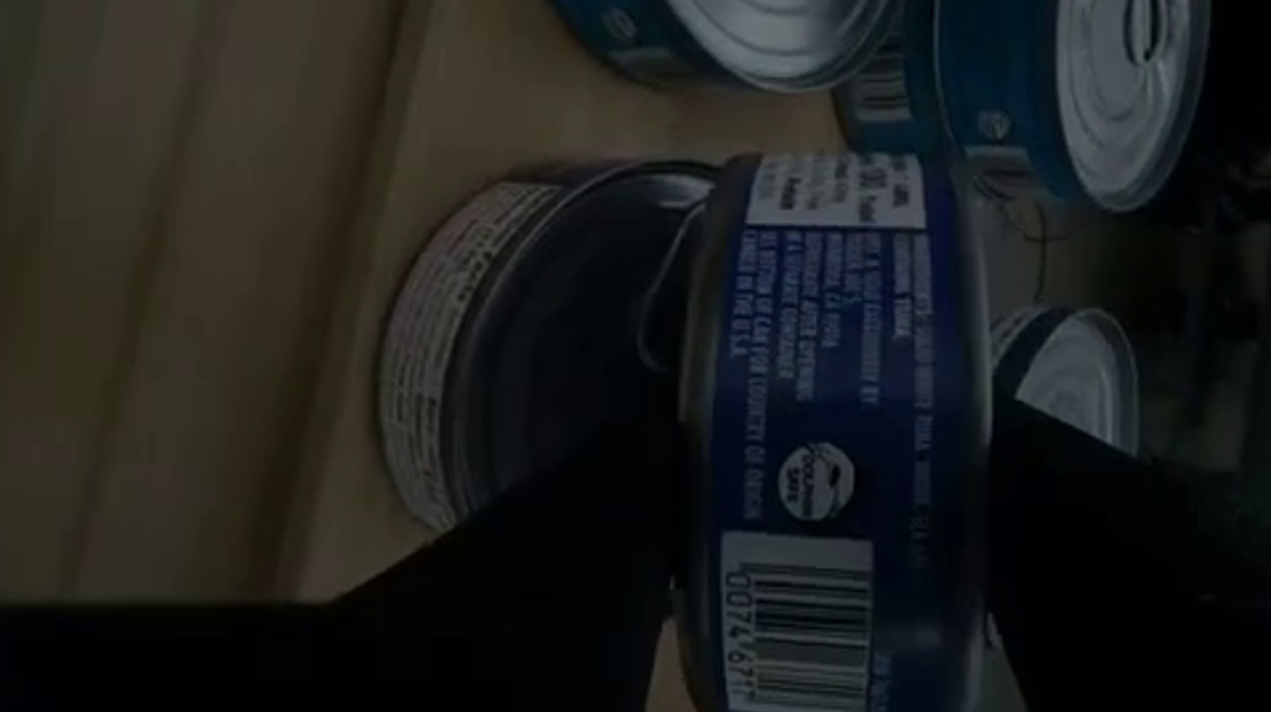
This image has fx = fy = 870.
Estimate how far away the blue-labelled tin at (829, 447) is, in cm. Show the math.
Real size: about 3.0 cm
Edges: (690, 447), (985, 447)
Size in the image = 985 - 690 = 295 px
Depth = focal length * real size / size in the image = 870 * 3.0 / 295 = 8.8 cm
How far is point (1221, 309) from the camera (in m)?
2.570
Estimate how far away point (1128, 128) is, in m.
0.223
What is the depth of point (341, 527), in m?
0.150
